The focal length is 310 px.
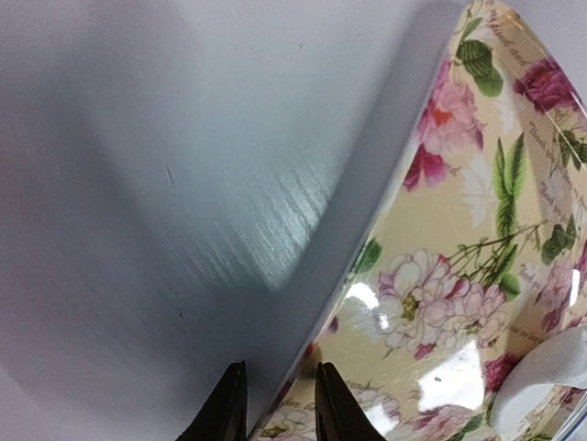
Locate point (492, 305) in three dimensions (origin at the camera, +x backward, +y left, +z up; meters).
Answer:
(-0.106, -0.085, -0.037)

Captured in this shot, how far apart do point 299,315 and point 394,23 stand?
95mm

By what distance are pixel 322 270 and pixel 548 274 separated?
119 mm

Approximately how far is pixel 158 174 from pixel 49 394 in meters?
0.099

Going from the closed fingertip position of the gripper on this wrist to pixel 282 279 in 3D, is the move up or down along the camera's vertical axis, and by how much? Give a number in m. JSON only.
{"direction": "up", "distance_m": 0.033}

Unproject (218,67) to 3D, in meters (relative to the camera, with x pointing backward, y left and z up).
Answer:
(-0.075, 0.018, 0.039)

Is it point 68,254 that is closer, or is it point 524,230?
point 68,254

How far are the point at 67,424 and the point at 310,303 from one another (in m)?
0.114

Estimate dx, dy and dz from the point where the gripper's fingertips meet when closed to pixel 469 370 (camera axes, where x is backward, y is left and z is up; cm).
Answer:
(-1.7, -8.2, -1.8)

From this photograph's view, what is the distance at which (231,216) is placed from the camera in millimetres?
83

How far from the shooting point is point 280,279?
0.089 m

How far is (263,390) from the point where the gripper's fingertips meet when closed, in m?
0.012

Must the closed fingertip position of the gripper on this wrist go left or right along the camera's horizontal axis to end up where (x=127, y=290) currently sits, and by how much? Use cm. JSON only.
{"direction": "left", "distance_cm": 4.7}

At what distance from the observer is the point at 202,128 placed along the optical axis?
77 mm

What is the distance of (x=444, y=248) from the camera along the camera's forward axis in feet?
0.312

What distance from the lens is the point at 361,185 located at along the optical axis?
0.286 feet

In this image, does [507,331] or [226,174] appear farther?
[507,331]

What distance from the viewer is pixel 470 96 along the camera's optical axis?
0.088 metres

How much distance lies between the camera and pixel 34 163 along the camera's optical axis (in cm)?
6.9

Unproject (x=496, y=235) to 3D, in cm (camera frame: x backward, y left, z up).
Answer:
(-10.0, -8.0, -0.8)

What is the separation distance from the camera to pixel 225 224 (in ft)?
0.271

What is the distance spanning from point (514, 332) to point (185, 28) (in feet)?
0.576

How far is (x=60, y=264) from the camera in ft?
0.249

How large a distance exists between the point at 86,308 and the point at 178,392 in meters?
0.042

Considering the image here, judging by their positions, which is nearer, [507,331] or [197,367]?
[197,367]
